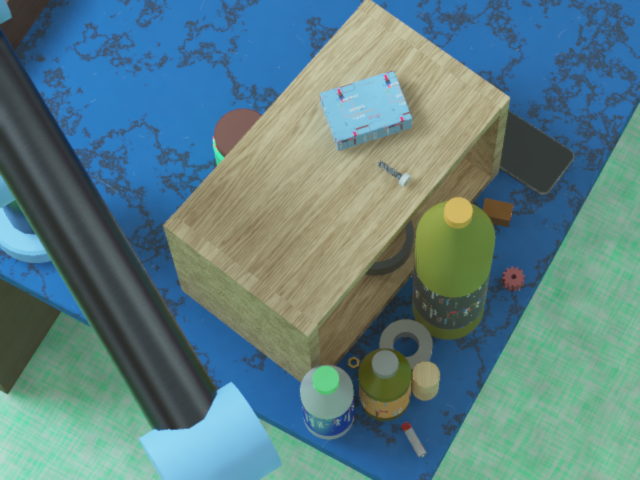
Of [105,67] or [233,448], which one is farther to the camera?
[105,67]

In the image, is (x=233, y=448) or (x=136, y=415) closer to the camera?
(x=233, y=448)

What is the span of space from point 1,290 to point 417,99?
911mm

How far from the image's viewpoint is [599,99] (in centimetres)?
234.7

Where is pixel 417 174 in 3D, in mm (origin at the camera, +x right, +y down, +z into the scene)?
(110, -74, 2080)

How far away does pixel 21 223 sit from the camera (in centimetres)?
223.3

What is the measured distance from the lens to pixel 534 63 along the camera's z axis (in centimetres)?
236.8

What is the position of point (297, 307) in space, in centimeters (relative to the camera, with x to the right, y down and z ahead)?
(-2.5, 7.5, 202.7)

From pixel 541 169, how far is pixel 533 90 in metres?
0.114

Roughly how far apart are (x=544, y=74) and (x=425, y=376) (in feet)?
1.492

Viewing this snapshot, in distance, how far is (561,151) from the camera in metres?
2.314

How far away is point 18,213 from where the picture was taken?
2.202 meters

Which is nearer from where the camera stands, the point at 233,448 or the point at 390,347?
the point at 233,448

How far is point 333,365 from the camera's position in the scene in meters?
2.216

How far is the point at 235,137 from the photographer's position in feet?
7.303

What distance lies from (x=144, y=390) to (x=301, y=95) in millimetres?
527

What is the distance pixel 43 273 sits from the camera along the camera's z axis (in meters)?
2.284
